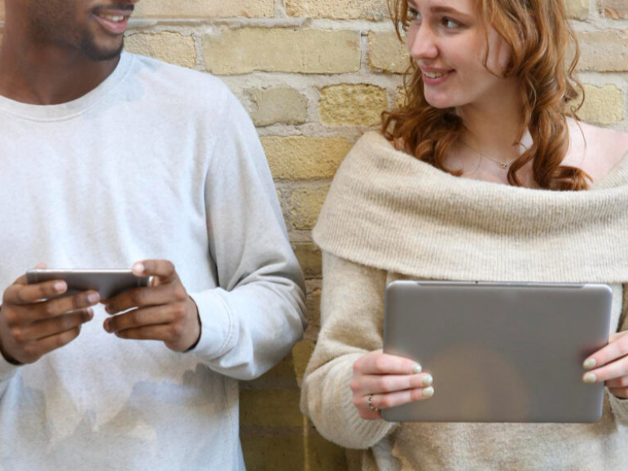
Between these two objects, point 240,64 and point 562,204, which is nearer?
point 562,204

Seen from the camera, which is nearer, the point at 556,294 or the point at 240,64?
the point at 556,294

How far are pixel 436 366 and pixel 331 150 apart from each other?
1.86ft

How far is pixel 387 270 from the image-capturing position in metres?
1.30

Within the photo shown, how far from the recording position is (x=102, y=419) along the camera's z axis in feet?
4.24

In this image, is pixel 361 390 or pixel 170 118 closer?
pixel 361 390

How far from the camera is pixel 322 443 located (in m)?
1.57

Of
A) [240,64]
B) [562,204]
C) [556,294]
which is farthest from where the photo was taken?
[240,64]

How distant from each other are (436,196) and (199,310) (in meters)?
0.40

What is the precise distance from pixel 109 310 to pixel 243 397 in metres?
0.52

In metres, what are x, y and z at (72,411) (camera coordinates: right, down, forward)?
(-0.37, 0.27, 1.29)

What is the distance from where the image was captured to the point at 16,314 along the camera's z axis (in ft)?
3.67

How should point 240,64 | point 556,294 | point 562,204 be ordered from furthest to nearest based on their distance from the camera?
point 240,64
point 562,204
point 556,294

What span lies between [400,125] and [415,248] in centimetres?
25

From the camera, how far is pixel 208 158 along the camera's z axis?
1.35 m

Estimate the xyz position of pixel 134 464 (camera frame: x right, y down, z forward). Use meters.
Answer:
(-0.28, 0.35, 1.29)

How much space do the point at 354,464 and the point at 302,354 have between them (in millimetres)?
221

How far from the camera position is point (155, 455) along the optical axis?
1.30 meters

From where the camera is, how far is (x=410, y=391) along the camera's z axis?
1.07 m

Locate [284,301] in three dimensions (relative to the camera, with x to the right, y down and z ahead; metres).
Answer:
(-0.05, 0.11, 1.34)

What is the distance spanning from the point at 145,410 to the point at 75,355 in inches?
5.4

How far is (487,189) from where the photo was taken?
4.18 feet

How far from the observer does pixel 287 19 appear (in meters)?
1.48
